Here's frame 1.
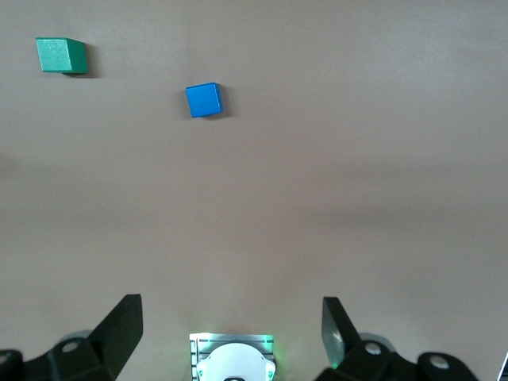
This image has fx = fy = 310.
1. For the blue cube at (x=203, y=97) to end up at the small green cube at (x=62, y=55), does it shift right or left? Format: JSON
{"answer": "left"}
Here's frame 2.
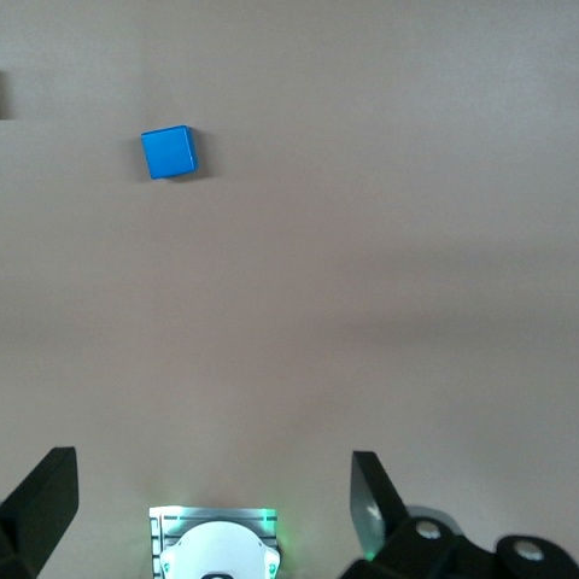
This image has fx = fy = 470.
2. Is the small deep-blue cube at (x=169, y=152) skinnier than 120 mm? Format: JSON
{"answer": true}
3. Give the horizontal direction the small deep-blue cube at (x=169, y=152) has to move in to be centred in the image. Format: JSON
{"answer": "right"}
